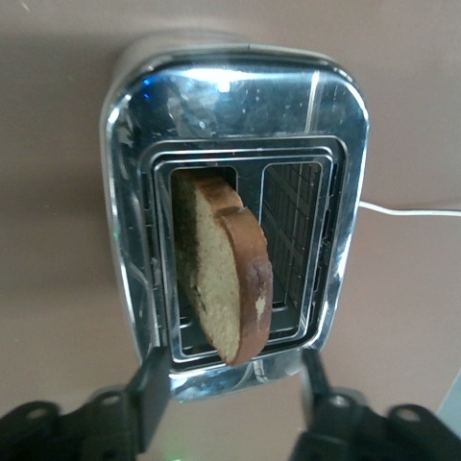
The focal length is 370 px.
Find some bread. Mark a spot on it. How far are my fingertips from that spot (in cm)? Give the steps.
Where the fingertips would meet: pixel (238, 367), depth ≈ 16.4 cm
Bread: pixel (227, 279), depth ≈ 19.6 cm
Ahead = object depth − fingertip depth = 19.6 − 16.4 = 3.2 cm
Right of the fingertips ≈ -0.8 cm
Down from the fingertips ≈ -3.5 cm
Straight-line distance = √(ahead² + right² + down²) = √(3.2² + (-0.8)² + (-3.5)²) = 4.8 cm
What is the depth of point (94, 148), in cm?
34.8
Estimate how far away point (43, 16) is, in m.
0.29
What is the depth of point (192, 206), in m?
0.21
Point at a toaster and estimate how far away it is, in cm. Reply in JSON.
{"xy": [231, 106], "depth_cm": 18.7}
